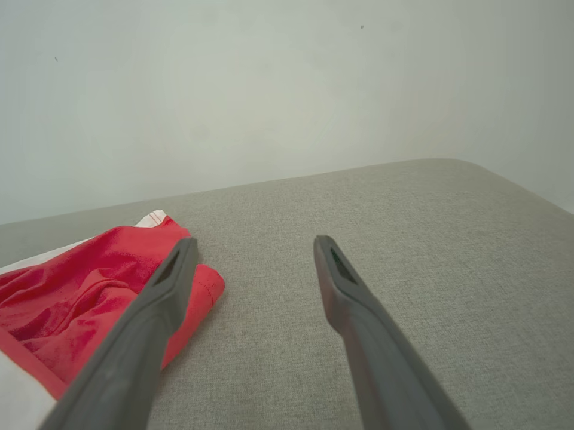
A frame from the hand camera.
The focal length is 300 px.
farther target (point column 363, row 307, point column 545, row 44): point column 545, row 44
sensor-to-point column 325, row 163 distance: 0.663 metres
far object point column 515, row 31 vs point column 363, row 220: point column 515, row 31
